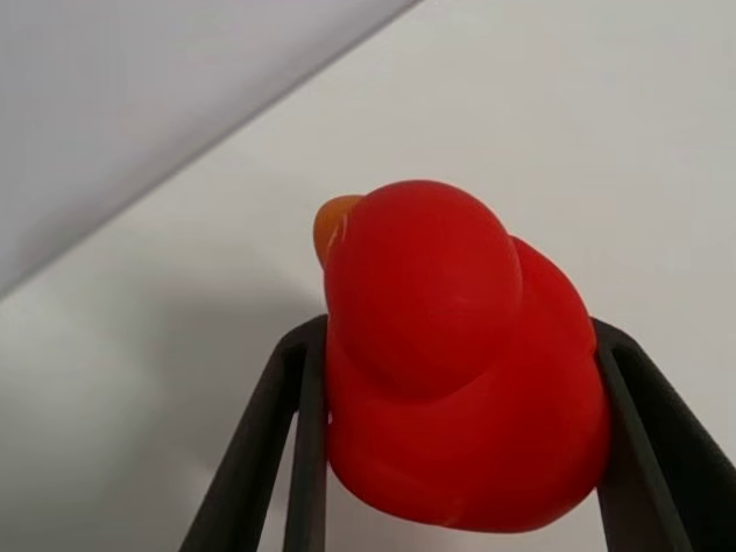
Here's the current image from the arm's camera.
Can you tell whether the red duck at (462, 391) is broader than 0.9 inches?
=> yep
